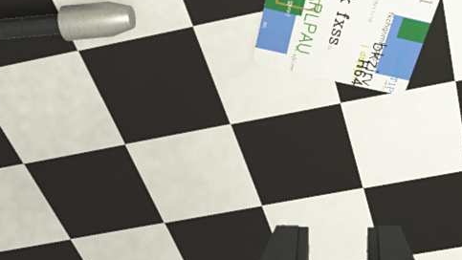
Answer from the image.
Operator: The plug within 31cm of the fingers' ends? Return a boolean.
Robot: True
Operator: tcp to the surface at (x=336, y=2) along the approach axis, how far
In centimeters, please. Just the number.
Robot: 11.8
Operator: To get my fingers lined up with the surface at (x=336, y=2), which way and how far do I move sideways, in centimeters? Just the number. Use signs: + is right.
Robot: -0.1
